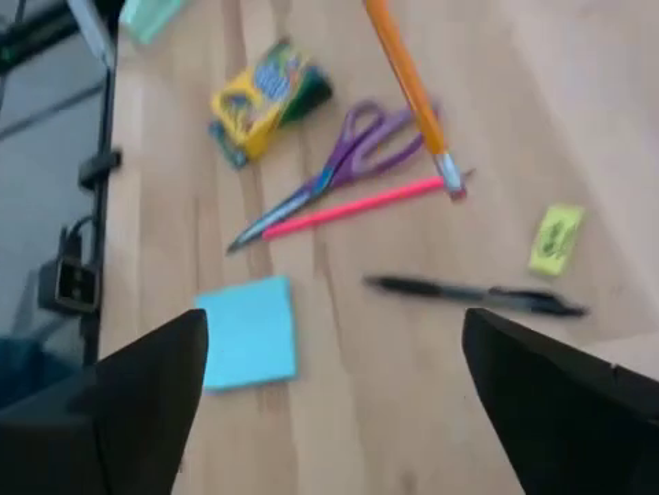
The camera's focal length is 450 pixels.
<question>Which of the black pen at pixel (x=474, y=294) or the purple-handled scissors at pixel (x=346, y=156) is the shorter distance from the camera?</question>
<answer>The black pen.</answer>
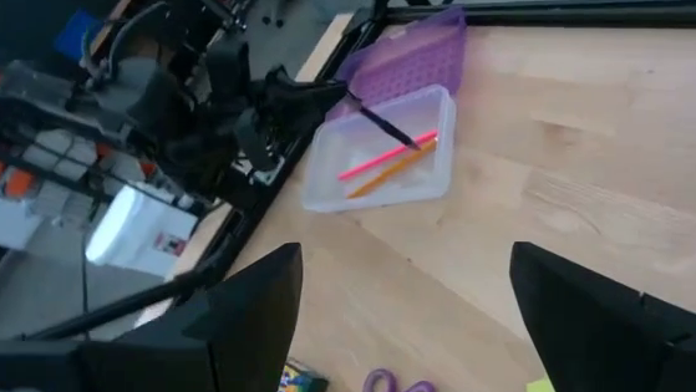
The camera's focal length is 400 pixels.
<question>Which of point (x=624, y=386) or the orange pen at pixel (x=400, y=166) is the shorter distance from the camera?</question>
<answer>Point (x=624, y=386).</answer>
